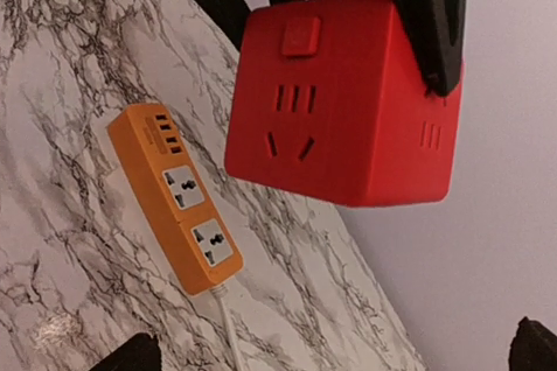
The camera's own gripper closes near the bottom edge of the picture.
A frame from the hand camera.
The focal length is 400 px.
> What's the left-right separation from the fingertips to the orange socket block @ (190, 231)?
10.4cm to the left.
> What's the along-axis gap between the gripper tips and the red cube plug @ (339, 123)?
~3.8cm.
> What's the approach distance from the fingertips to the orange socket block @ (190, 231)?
~17.6cm.
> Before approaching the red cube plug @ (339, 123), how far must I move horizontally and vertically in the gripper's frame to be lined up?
0.2cm to the right, 4.9cm up.
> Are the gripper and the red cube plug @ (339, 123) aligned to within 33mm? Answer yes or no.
No.
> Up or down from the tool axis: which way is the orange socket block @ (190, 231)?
Down.
